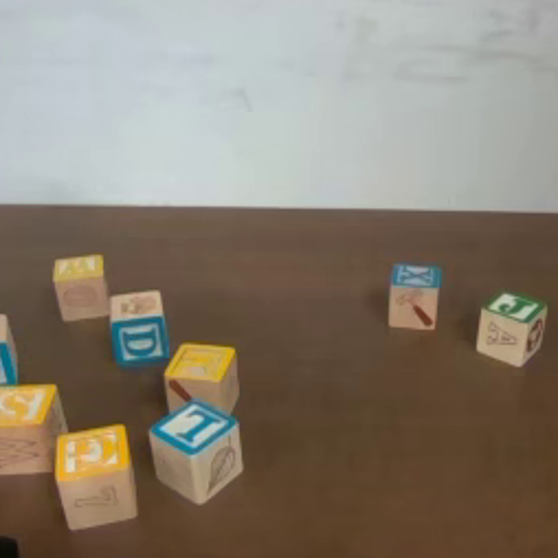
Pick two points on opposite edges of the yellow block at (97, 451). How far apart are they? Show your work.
Real size ≈ 2.9 cm
Endpoints: (57, 459), (126, 446)
Apparent size = √((126 − 57)² + (459 − 446)²) = 70 px
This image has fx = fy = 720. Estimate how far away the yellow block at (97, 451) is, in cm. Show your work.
Distance from the camera = focal length × real size / apparent size = 720 × 2.9 / 70 = 29.8 cm
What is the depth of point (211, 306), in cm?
48.8
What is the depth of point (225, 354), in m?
0.381
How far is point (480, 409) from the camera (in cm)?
39.2
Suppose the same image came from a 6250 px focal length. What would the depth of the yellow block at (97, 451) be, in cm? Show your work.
Distance from the camera = focal length × real size / apparent size = 6250 × 2.9 / 70 = 258.9 cm
